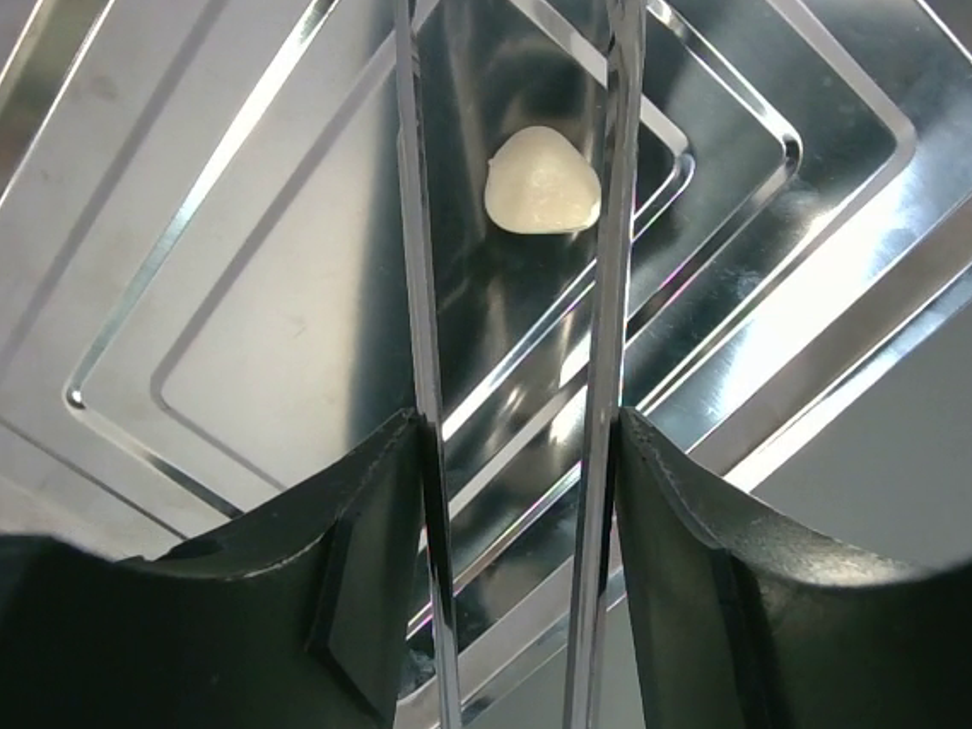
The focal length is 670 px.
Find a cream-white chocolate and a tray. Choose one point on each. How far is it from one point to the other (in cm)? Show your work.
Cream-white chocolate: pixel (542, 181), depth ≈ 18.7 cm
Tray: pixel (216, 234), depth ≈ 20.5 cm
Offset in the image plane ≈ 10.1 cm
Depth offset = 20.5 - 18.7 = 1.8 cm
Total distance = sqrt(offset in the image plane^2 + depth offset^2) = sqrt(10.1^2 + 1.8^2) = 10.3 cm
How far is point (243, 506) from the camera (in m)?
0.242
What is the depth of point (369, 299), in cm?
21.1
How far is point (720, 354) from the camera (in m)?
0.212
